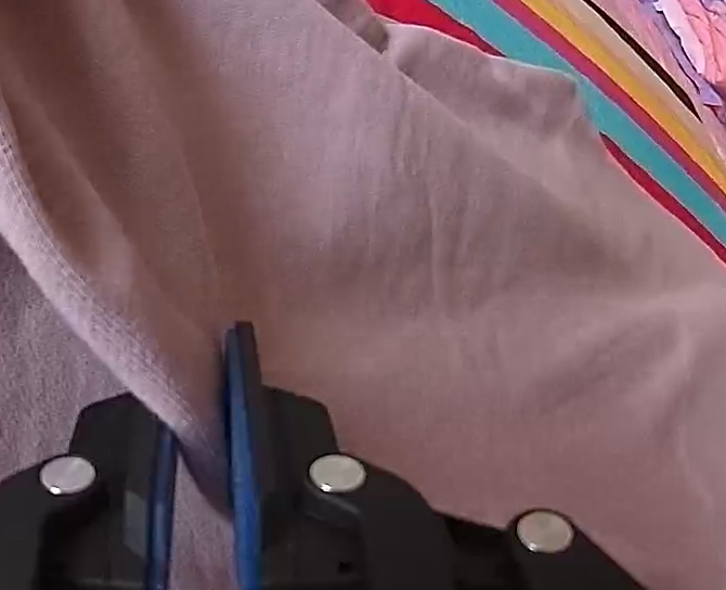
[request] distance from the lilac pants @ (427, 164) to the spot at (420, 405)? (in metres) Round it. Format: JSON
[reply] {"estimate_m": 0.08}
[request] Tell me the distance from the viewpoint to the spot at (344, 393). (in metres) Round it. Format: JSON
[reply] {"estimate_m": 0.17}
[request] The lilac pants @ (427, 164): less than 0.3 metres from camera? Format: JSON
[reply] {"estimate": true}
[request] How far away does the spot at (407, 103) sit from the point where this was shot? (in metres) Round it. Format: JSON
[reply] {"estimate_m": 0.21}
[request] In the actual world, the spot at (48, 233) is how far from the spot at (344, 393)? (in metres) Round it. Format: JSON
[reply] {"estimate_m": 0.09}
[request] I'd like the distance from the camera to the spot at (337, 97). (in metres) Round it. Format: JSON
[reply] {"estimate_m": 0.19}
